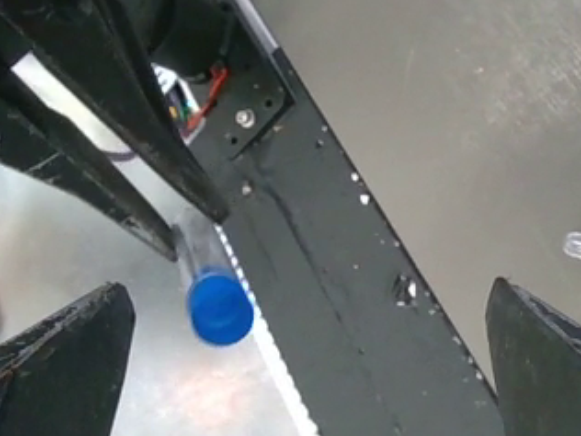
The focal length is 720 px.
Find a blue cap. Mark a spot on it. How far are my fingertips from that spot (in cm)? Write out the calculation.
Where the fingertips would meet: pixel (309, 299), depth ≈ 14.9 cm
Blue cap: pixel (219, 304), depth ≈ 14.6 cm
Ahead = object depth − fingertip depth = 14.6 − 14.9 = -0.3 cm
Right of the fingertips ≈ -1.8 cm
Down from the fingertips ≈ 0.1 cm
Straight-line distance = √(ahead² + right² + down²) = √((-0.3)² + (-1.8)² + 0.1²) = 1.8 cm
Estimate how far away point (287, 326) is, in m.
0.488
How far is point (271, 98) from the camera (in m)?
0.523
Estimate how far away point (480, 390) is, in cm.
40.2
